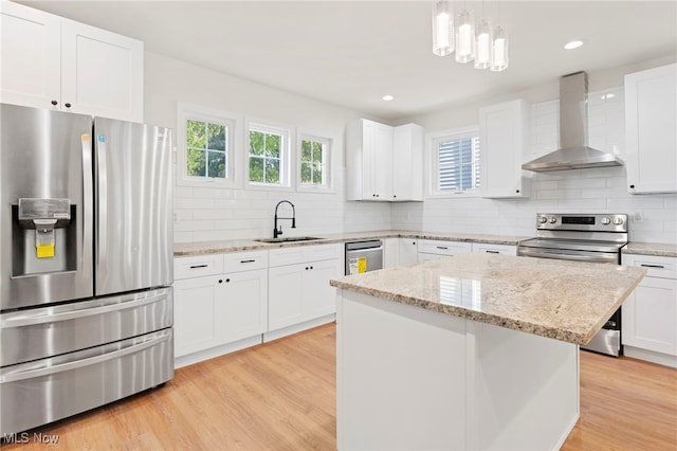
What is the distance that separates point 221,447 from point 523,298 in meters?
1.64

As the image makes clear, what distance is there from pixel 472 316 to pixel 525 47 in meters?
2.82

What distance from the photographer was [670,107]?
278 cm

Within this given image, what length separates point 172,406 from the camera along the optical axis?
2162 millimetres

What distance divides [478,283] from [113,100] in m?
2.62

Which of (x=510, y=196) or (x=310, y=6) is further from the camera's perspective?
(x=510, y=196)

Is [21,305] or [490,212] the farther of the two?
[490,212]

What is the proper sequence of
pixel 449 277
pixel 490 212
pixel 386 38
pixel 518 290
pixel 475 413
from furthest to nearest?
pixel 490 212 > pixel 386 38 > pixel 449 277 > pixel 518 290 > pixel 475 413

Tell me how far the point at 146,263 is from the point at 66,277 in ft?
1.39

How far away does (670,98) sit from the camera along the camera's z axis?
2.77 metres

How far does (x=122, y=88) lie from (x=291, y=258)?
6.22 feet

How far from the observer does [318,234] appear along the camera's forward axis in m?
4.31

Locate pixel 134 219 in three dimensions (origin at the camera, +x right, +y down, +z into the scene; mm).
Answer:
(-1306, -37, 2209)

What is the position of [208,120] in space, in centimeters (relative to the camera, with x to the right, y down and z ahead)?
(-129, -105, 342)

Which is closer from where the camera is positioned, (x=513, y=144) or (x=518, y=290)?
(x=518, y=290)

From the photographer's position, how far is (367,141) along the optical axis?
450cm

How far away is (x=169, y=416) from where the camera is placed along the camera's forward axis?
2.05 metres

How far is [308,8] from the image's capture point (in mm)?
2355

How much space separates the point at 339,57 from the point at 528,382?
285 centimetres

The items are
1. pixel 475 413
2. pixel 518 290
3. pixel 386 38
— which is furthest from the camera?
pixel 386 38

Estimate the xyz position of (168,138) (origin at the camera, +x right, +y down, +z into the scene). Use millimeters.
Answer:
(-1174, -603, 2381)

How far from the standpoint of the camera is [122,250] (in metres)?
2.16

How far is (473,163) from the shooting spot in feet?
14.8
